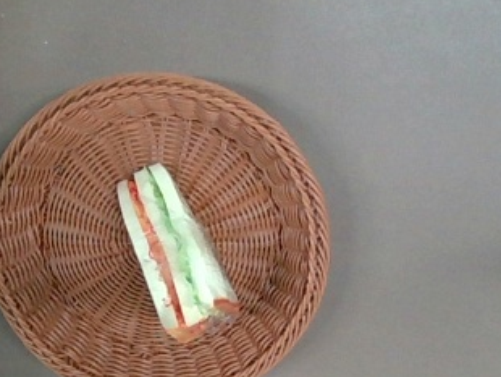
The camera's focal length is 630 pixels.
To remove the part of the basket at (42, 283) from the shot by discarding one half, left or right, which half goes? left
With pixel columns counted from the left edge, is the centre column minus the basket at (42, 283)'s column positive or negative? positive
